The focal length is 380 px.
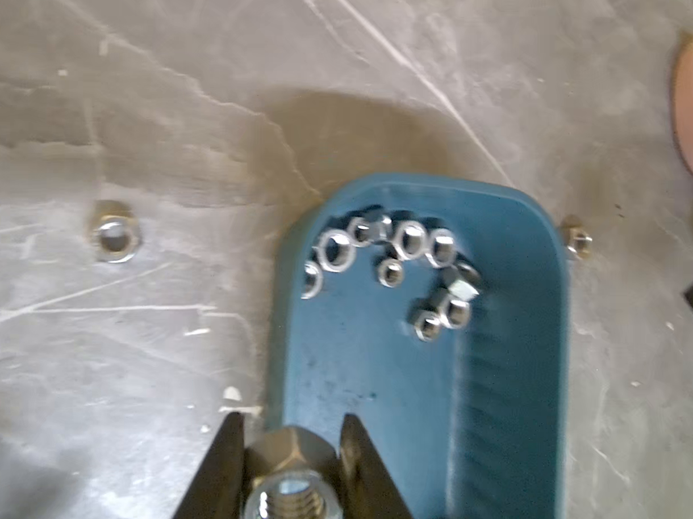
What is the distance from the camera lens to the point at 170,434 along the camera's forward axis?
0.648 ft

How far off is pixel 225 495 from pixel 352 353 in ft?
0.572

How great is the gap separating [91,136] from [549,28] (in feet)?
1.124

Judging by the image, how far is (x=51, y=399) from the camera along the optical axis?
169mm

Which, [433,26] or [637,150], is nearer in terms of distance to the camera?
[433,26]

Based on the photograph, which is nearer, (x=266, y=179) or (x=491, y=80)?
(x=266, y=179)

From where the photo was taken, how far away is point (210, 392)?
0.206 m

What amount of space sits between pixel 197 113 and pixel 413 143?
0.143 meters

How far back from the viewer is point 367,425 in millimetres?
254

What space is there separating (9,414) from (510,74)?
14.55 inches

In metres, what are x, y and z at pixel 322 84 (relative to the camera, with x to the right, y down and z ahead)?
(-0.016, -0.101, 0.225)

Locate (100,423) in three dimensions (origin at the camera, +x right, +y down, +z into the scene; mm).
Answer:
(-123, 77, 180)

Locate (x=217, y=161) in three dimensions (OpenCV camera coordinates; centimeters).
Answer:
(-7.2, -5.1, 19.8)

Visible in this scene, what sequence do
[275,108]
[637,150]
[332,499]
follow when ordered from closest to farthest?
[332,499] < [275,108] < [637,150]

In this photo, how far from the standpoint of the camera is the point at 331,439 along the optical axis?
0.242m

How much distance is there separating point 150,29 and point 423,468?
0.300 m

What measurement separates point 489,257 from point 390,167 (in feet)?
0.275

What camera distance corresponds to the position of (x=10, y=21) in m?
0.145

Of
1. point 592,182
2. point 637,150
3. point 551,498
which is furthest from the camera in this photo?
point 637,150

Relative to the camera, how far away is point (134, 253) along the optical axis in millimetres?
180

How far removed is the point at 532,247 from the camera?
0.239 m

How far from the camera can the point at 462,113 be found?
0.915ft

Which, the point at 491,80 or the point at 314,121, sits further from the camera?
the point at 491,80
